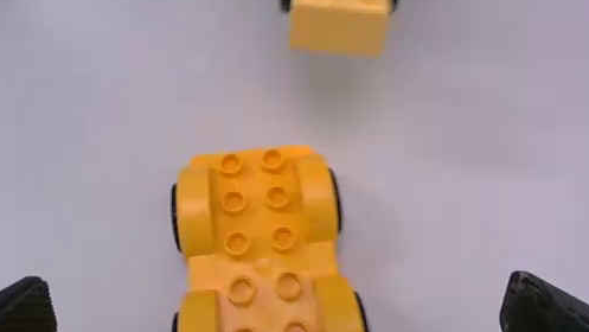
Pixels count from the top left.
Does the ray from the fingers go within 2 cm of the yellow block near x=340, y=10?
Nope
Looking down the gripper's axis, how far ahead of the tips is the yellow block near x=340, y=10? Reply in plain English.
About 7.7 cm along the axis.
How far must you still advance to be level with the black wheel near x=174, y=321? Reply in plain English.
3.7 cm along the approach axis.
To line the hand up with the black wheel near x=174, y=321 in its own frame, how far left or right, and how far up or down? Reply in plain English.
Shift 3.2 cm left and 4.7 cm down.
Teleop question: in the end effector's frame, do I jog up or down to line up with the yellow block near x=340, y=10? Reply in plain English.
Shift up.
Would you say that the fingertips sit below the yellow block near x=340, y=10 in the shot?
Yep.
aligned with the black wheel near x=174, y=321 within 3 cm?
Nope
